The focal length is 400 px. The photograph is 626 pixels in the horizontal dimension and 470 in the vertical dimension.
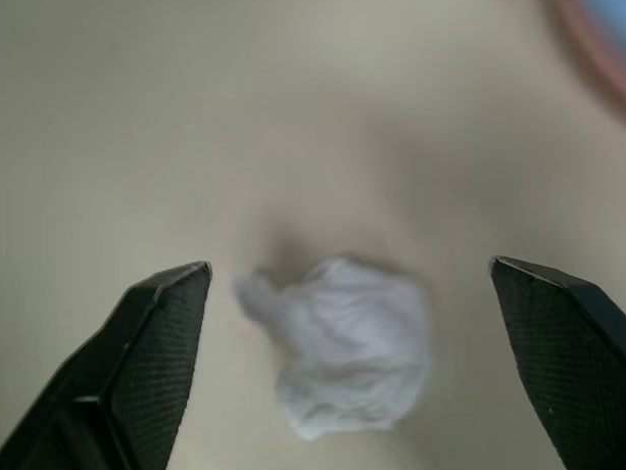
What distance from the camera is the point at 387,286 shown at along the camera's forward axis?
0.420 feet

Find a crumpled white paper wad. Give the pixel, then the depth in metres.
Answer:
(344, 340), 0.122 metres

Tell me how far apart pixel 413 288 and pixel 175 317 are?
3.02 inches

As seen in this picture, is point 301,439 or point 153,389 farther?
point 301,439

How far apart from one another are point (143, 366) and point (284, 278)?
0.267 feet

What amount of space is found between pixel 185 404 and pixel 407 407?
7.4 centimetres

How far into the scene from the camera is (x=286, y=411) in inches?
4.92

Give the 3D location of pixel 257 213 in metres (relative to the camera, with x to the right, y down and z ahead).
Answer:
(-0.021, -0.008, 0.154)

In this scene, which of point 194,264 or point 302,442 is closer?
point 194,264

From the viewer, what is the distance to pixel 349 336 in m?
0.122

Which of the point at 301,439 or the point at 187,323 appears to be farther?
the point at 301,439

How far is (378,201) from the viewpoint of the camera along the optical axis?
0.152 metres

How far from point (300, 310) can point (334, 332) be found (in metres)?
0.015

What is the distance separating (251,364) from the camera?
0.130m

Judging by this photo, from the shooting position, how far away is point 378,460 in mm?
122

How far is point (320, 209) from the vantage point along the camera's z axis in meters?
0.153

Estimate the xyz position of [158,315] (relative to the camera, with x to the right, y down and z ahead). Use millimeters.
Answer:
(-27, 14, 70)

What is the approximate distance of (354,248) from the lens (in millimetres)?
147
